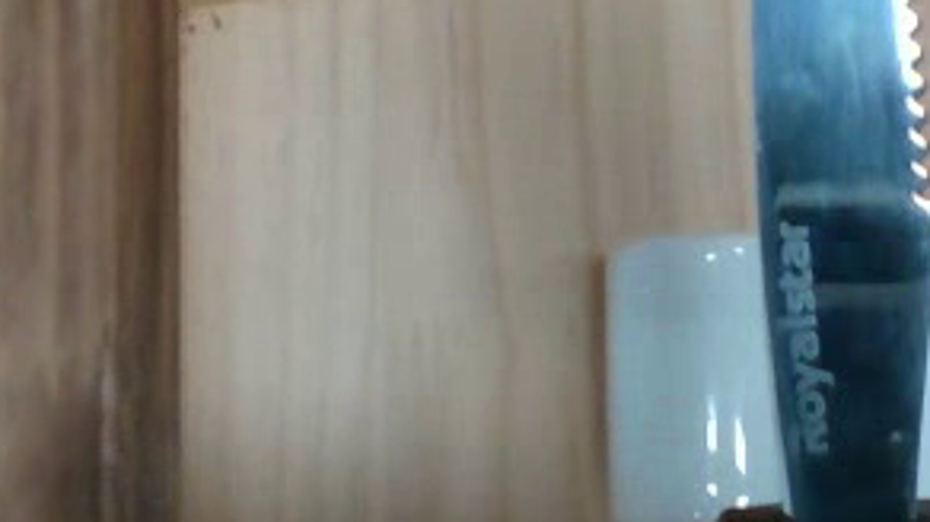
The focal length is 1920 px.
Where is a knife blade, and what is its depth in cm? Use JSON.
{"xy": [842, 163], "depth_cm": 17.7}
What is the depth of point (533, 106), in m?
0.301
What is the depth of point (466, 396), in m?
0.295
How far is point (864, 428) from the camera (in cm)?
18.5
